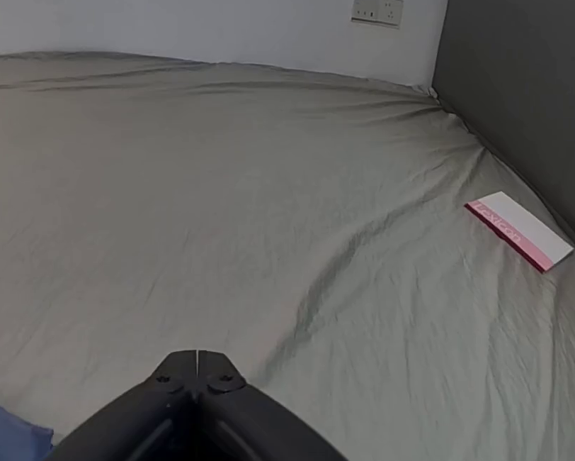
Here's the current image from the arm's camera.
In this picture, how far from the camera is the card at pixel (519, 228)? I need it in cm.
Its depth is about 72.6 centimetres.

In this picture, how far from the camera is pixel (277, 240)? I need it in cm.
Its depth is about 59.2 centimetres.

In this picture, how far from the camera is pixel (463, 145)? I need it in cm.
Its depth is about 101.9 centimetres.

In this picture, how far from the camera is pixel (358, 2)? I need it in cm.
Its depth is about 120.0 centimetres.

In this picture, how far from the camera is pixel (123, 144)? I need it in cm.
Its depth is about 73.9 centimetres.

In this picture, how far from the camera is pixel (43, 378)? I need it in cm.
Its depth is about 34.4 centimetres.

